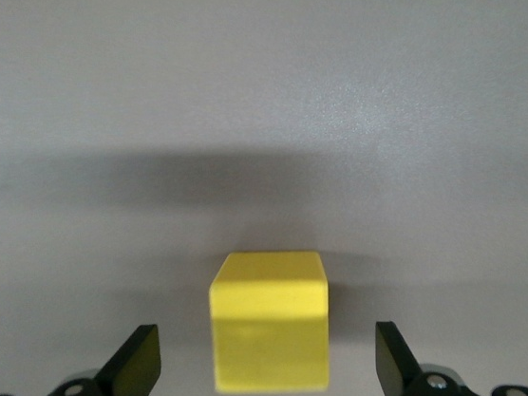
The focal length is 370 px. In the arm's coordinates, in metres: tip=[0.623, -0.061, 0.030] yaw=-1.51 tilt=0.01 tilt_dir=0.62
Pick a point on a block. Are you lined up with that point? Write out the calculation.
Block: pixel (267, 294)
Going straight down, the gripper lands at: (267, 329)
Gap right in the picture ≈ 0.000 m
Gap up in the picture ≈ 0.019 m
Picture right, in the arm's axes = (cos(yaw), sin(yaw)) = (cos(-1.51), sin(-1.51)) = (0.061, -0.998)
Picture up, in the arm's axes = (-sin(yaw), cos(yaw)) = (0.998, 0.061)
Move = gap right * picture right + gap up * picture up = 0.000 * (0.061, -0.998) + 0.019 * (0.998, 0.061) = (0.019, 0.001) m
New position = tip + move = (0.623, -0.061) + (0.019, 0.001) = (0.642, -0.060) m
Length of the move = sqrt(0.019^2 + 0.001^2) = 0.019 m
Lined up (within 0.02 m)? 0.019 < 0.02, so yes
